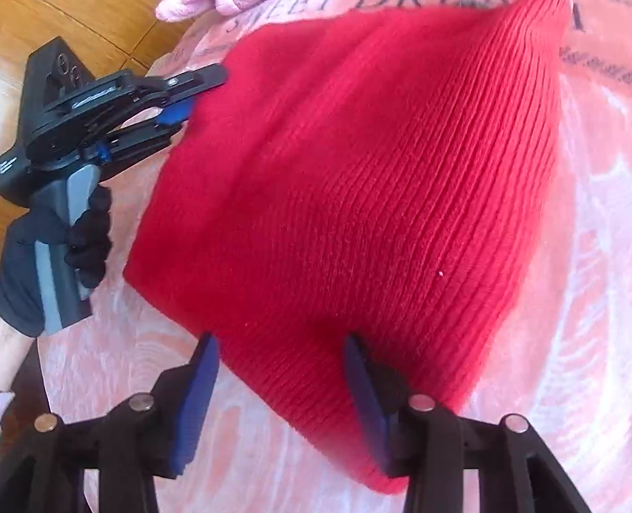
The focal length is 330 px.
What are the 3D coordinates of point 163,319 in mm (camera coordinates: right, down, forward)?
(-115, 49, 230)

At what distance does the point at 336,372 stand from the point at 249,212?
0.090 m

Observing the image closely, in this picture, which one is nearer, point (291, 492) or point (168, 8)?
point (291, 492)

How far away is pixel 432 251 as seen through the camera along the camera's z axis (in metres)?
0.101

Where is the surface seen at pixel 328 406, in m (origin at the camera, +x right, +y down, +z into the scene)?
(0.006, 0.058, 0.120)

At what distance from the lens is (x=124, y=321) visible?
0.848ft

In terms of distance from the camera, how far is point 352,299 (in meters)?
0.122

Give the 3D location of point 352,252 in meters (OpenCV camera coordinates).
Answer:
(0.013, -0.001, 0.119)

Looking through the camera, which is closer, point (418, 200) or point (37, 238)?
point (418, 200)

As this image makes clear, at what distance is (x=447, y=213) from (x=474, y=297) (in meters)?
0.028

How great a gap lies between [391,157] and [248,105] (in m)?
0.123

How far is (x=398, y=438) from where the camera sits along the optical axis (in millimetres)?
69

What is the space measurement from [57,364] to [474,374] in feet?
1.585

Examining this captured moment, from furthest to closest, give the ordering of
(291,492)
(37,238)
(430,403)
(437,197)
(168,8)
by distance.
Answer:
(168,8) → (37,238) → (291,492) → (437,197) → (430,403)

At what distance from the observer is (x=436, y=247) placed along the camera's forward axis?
0.100 m

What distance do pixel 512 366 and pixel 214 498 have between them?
0.600ft

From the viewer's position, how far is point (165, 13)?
336 millimetres

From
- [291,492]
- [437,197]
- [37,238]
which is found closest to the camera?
[437,197]

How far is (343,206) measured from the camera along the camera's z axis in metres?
0.123

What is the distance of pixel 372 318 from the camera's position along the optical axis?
11.7 centimetres

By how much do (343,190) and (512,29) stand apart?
109mm

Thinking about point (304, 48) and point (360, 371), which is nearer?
point (360, 371)

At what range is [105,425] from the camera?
0.060 m
